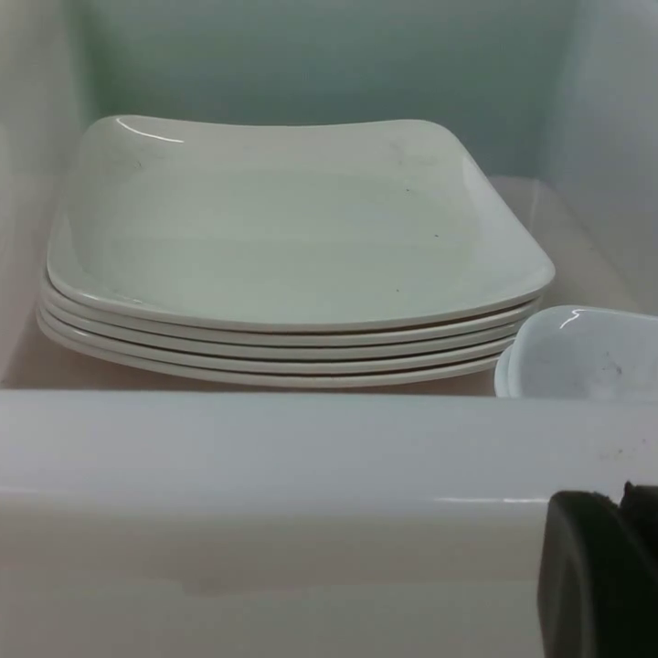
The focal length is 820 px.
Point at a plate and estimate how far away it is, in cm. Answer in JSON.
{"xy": [303, 229], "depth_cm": 44.9}
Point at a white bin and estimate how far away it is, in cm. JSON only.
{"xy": [132, 517], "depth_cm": 14.4}
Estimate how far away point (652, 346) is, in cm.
31.1
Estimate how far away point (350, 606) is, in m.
0.159
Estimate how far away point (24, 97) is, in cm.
44.0
